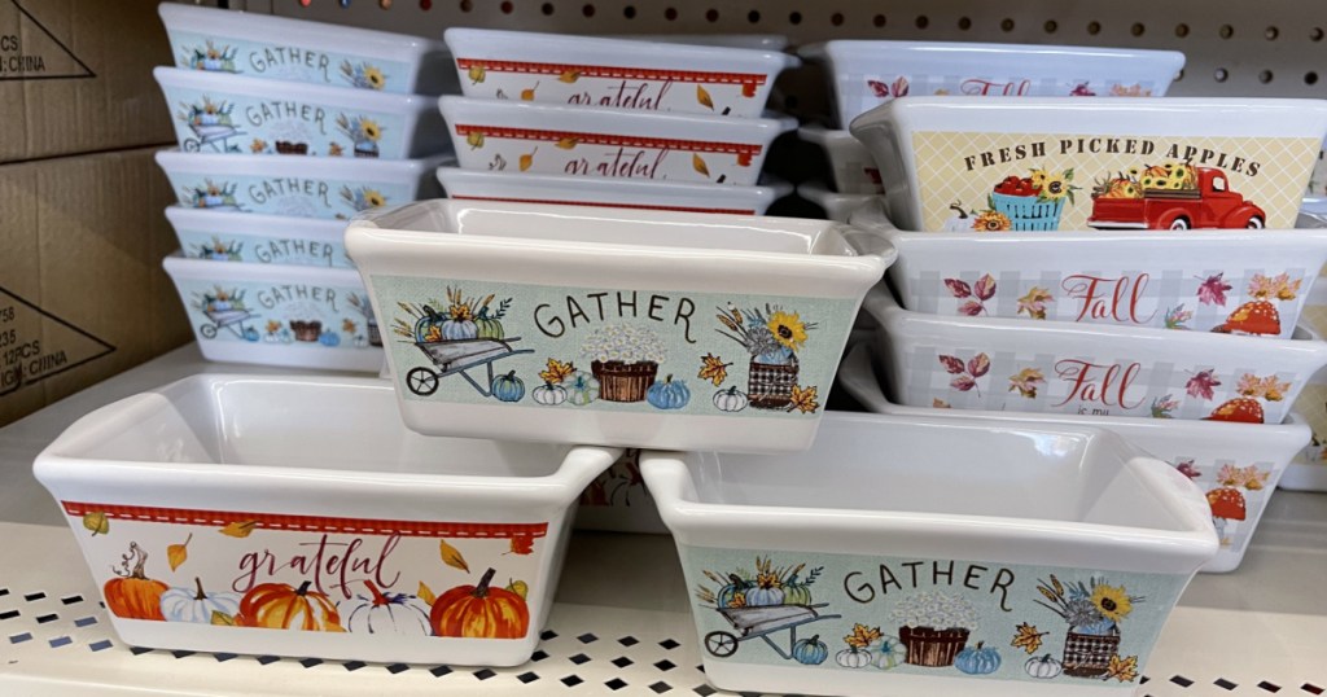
Measured along its longest side, the ceramic loaf pan seen at column 312, row 524 is about twenty-two centimetres.
